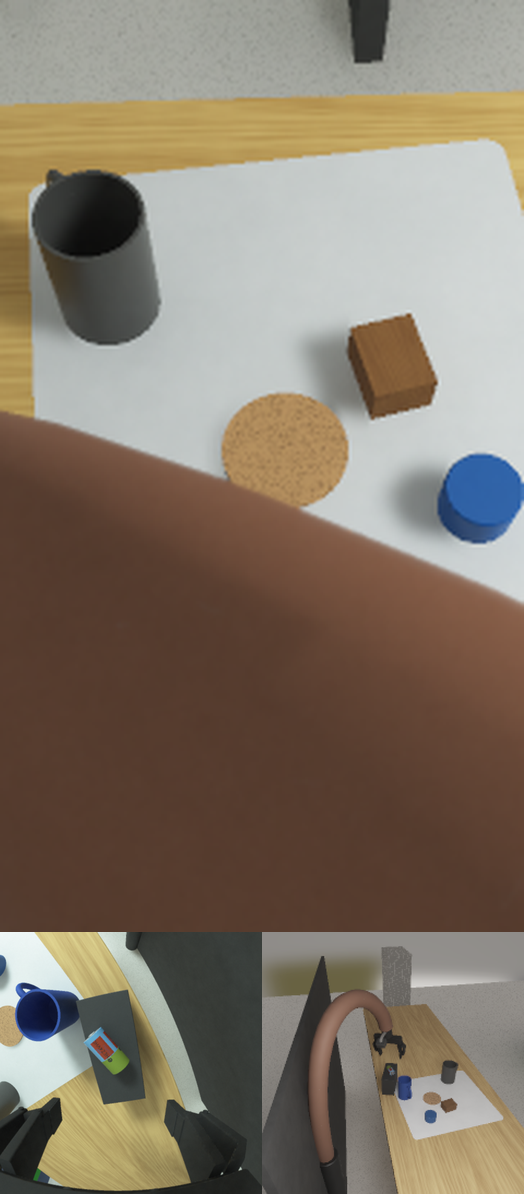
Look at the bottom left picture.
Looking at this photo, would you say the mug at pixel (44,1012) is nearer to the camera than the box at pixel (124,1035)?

No

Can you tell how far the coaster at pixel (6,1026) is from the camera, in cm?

The coaster at pixel (6,1026) sits about 25.2 centimetres away.

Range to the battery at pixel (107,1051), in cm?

It's roughly 16.7 centimetres from the lens.

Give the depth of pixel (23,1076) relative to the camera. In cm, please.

The camera is 30.2 centimetres from pixel (23,1076).

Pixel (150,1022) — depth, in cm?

Approximately 115.8 centimetres.

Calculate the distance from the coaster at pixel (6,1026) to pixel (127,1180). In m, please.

Roughly 0.615 metres in a straight line.

